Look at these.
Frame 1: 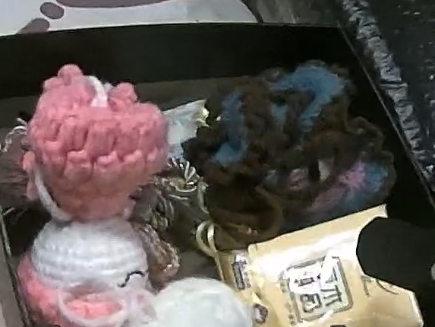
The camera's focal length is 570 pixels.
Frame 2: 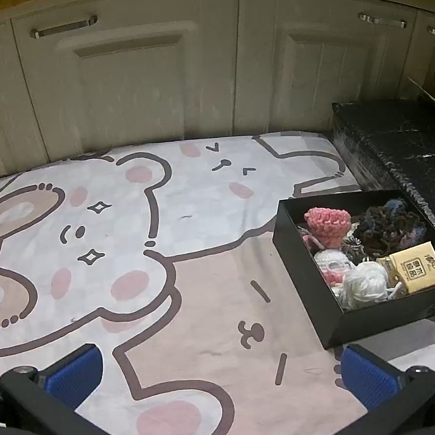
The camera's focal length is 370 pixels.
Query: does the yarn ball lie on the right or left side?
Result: right
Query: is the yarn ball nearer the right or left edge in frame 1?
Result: left
